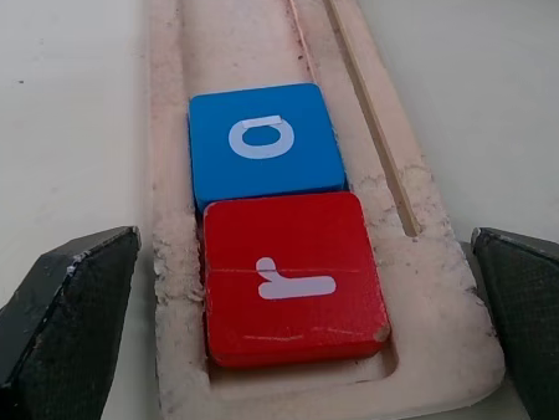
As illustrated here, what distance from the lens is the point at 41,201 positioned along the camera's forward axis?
11.1 cm

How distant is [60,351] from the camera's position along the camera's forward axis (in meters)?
0.065

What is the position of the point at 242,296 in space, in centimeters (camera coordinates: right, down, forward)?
(-0.6, 1.5, 8.5)

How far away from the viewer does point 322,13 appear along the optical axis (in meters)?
0.137

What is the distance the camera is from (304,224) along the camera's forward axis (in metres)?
0.094

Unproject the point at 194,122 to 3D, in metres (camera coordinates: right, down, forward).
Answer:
(-0.019, -0.019, 0.108)

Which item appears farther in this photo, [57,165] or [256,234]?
[57,165]

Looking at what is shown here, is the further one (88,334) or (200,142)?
(200,142)

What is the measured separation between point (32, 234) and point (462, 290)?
0.295 feet

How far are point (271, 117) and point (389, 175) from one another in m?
0.029

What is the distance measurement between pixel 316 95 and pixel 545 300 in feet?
0.206

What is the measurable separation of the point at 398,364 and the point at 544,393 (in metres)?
0.022

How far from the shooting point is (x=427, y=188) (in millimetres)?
104

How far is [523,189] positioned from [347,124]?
0.138 feet

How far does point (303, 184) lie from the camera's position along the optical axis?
0.099 metres

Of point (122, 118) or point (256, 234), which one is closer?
point (256, 234)

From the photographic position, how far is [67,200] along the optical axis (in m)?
0.111

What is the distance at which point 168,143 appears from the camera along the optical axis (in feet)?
0.360

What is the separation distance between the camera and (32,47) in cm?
13.8

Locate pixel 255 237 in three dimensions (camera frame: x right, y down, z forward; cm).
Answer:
(-0.5, 0.5, 9.2)

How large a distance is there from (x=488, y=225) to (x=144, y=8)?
0.378ft
